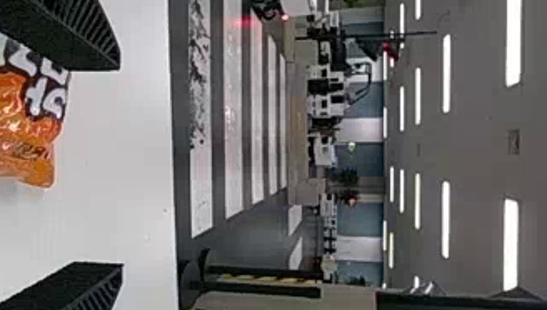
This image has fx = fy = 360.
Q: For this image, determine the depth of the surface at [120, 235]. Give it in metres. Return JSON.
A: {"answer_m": 0.47}
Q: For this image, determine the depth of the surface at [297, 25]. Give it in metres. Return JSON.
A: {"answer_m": 6.80}
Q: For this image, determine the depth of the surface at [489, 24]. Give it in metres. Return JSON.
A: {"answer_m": 4.43}
